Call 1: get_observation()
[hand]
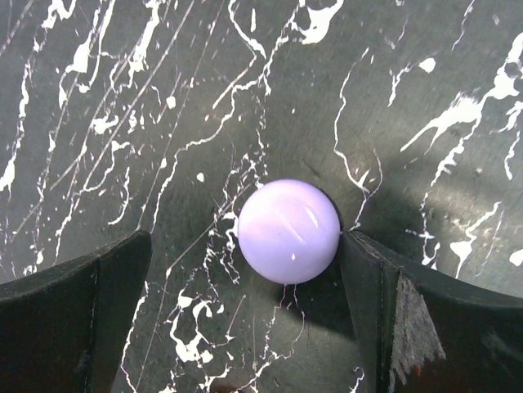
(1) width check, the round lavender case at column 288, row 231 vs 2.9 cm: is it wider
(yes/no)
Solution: yes
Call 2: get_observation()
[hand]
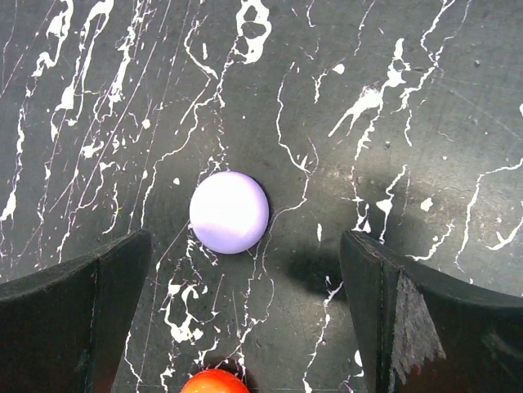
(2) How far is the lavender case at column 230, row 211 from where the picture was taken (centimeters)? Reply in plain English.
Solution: It's roughly 18.6 cm from the lens.
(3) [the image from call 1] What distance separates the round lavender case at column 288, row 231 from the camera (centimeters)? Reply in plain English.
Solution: Somewhere near 14.4 cm.
